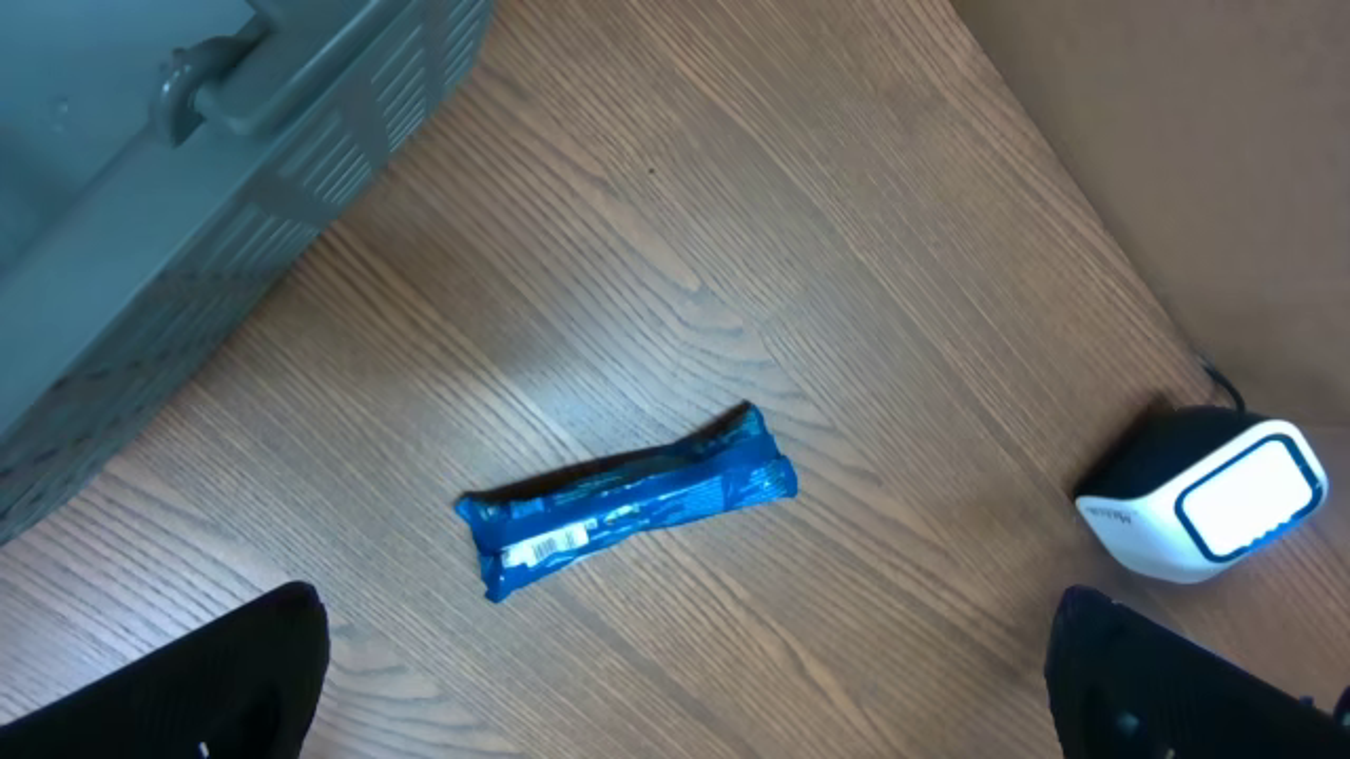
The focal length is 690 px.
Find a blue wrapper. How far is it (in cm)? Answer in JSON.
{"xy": [697, 477], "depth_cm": 39.9}
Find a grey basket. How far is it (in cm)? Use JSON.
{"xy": [142, 273], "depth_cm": 16.1}
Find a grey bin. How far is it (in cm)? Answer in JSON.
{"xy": [184, 165], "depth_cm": 16.1}
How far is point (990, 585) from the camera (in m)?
0.506
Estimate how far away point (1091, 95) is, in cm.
43.8
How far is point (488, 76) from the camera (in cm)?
37.7
